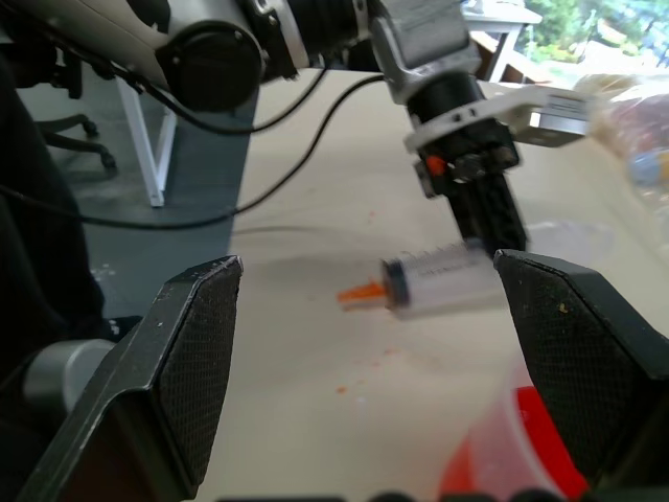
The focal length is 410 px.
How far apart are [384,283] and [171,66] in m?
0.197

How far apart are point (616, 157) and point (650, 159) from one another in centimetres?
3.8

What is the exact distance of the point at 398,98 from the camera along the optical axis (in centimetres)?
27.4

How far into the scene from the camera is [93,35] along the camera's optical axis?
0.758 feet

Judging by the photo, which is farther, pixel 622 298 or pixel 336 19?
pixel 336 19

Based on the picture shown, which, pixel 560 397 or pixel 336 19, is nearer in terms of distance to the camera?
pixel 560 397

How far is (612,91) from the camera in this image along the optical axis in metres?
0.550

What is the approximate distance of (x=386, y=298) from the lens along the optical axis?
0.984 feet

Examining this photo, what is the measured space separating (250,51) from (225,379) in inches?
8.33

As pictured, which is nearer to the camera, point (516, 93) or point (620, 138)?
point (516, 93)

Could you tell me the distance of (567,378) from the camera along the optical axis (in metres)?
0.073

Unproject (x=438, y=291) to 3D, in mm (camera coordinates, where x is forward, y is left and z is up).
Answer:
(289, -76, -29)

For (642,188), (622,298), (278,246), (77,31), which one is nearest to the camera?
(622,298)

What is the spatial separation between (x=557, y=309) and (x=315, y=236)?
0.277 m

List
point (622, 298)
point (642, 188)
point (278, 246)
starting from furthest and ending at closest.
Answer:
point (642, 188) > point (278, 246) > point (622, 298)

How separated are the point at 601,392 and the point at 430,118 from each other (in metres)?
0.224

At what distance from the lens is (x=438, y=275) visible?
28.6 centimetres

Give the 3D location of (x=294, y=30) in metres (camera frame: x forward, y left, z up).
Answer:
(0.252, 0.022, 0.135)

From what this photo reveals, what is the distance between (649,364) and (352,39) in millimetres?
256

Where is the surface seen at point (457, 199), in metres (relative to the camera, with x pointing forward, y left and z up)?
(0.281, -0.087, 0.034)

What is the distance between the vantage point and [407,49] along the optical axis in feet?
0.834

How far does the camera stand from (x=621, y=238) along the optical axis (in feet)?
1.287

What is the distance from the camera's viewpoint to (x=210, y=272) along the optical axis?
0.085m
